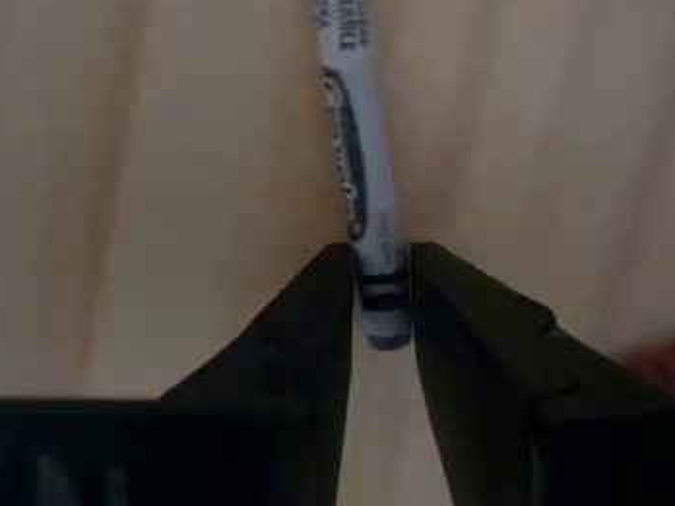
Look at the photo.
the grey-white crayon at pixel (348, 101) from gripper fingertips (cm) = 3.3
